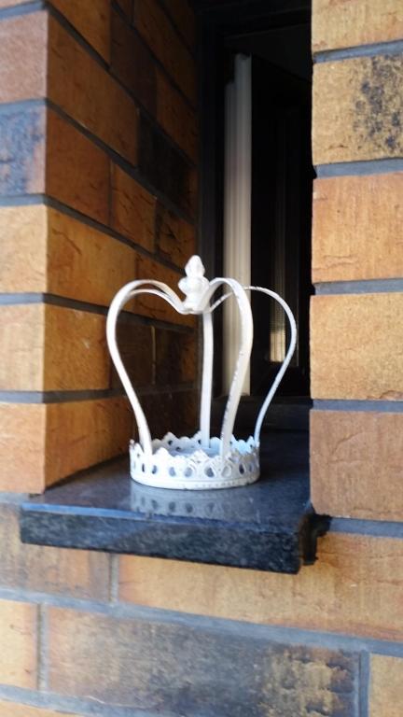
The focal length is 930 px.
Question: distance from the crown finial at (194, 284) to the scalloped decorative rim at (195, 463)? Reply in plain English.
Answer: The vector from the crown finial at (194, 284) to the scalloped decorative rim at (195, 463) has a length of 12.8 cm.

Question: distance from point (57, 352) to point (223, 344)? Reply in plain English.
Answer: The vector from point (57, 352) to point (223, 344) has a length of 31.3 cm.

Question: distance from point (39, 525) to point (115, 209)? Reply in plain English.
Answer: The vector from point (39, 525) to point (115, 209) has a length of 28.0 cm.

